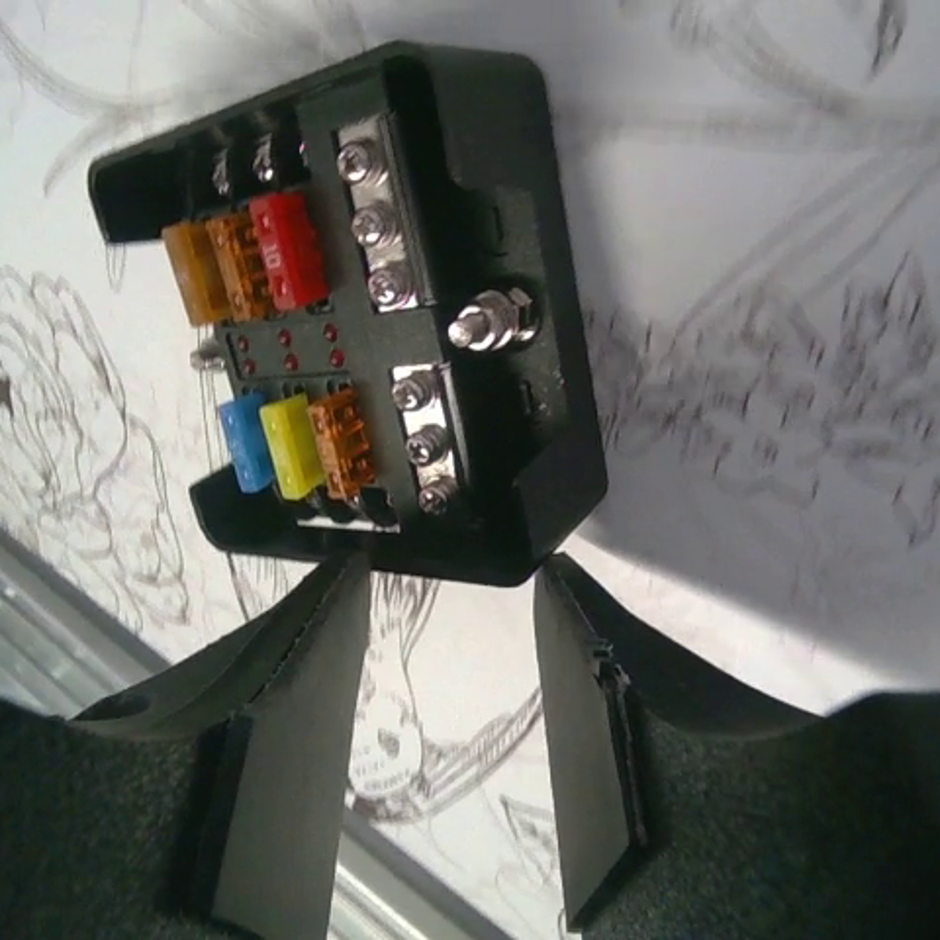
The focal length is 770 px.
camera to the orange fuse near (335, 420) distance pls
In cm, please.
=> It's 14.2 cm away.
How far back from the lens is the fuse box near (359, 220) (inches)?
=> Close to 4.9 in.
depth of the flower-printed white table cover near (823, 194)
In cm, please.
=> The flower-printed white table cover near (823, 194) sits about 11.3 cm away.
